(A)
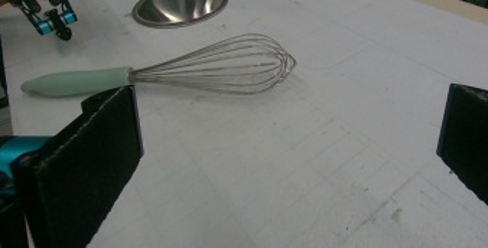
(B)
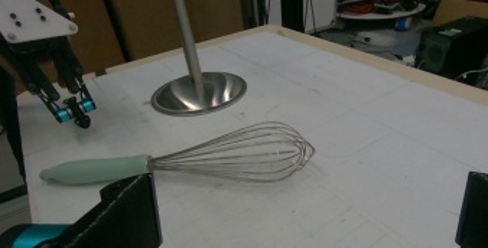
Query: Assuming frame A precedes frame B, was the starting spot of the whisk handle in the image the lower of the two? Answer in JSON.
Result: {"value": "no"}
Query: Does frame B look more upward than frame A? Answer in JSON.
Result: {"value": "yes"}
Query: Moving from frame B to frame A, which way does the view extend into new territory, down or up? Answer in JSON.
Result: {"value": "down"}
